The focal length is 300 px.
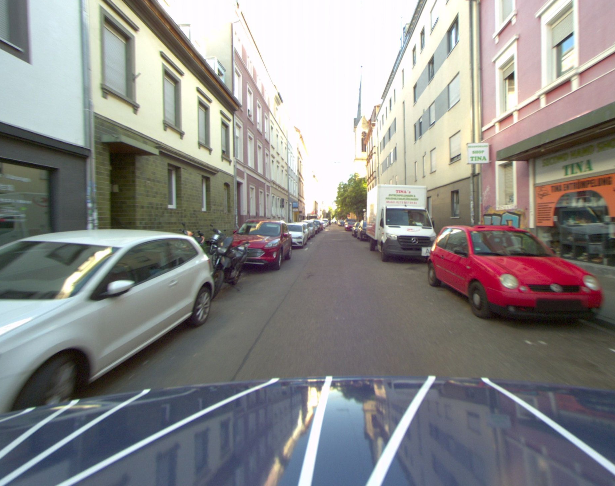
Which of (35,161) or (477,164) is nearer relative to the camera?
(35,161)

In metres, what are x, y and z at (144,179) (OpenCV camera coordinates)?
(-4.90, -1.96, 9.54)

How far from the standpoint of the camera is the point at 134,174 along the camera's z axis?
29.9ft

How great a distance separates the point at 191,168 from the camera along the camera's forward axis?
1242 centimetres

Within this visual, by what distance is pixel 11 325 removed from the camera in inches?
100

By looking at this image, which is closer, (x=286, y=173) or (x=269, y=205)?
(x=269, y=205)

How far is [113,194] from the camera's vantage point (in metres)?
9.12

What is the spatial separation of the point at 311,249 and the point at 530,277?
14.1m

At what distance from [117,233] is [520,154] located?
37.9ft

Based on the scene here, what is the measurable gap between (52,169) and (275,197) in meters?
23.6

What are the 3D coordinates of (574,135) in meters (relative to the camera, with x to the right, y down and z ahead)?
(5.69, -2.28, 5.92)

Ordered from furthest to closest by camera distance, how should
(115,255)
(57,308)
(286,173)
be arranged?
(286,173) > (115,255) > (57,308)

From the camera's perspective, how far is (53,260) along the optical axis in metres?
3.30

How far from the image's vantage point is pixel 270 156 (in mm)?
27417

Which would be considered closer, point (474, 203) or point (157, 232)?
point (157, 232)

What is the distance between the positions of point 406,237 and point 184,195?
8495 mm

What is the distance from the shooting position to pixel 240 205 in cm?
1971

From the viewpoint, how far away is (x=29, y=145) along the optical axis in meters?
5.87

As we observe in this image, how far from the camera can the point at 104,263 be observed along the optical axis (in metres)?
3.33

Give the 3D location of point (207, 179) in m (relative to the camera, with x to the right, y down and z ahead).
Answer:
(-4.51, -2.93, 14.19)

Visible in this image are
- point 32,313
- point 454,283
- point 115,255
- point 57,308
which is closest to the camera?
point 32,313

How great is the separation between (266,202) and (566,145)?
69.9 ft

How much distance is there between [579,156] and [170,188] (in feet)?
41.9
